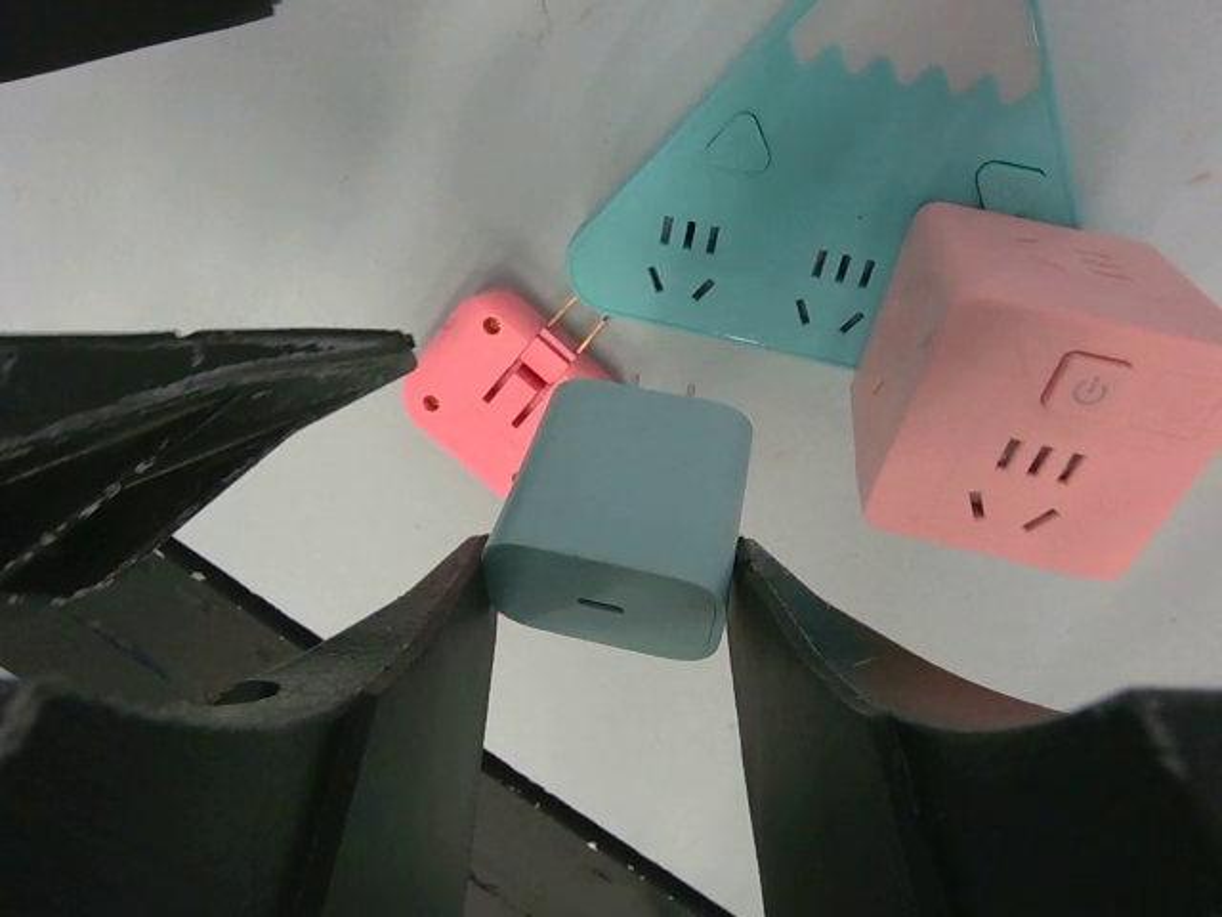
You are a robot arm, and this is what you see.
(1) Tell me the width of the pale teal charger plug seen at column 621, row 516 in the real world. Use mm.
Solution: around 40 millimetres
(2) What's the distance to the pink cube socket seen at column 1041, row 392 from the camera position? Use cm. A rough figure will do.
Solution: around 14 centimetres
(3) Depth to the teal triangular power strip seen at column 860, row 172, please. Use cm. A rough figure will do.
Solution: around 18 centimetres
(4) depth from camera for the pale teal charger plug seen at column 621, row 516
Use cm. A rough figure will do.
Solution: around 13 centimetres
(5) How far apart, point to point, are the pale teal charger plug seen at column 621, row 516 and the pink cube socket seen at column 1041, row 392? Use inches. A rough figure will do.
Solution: around 3 inches
